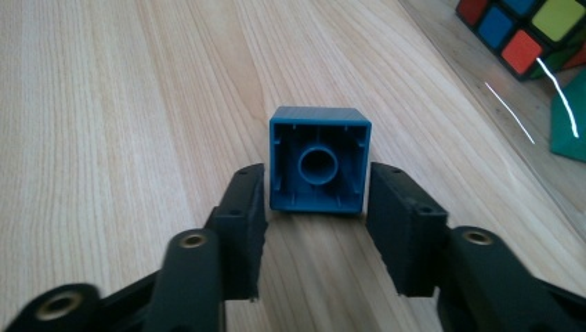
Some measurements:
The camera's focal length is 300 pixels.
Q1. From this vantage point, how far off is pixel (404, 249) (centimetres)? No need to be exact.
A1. 7cm

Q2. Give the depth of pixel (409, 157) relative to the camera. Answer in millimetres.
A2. 123mm

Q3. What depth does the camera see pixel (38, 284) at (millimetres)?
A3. 101mm

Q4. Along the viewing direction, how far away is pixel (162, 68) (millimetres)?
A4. 148mm

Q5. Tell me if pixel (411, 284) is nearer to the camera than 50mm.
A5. nope

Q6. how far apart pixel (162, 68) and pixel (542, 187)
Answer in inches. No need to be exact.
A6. 7in

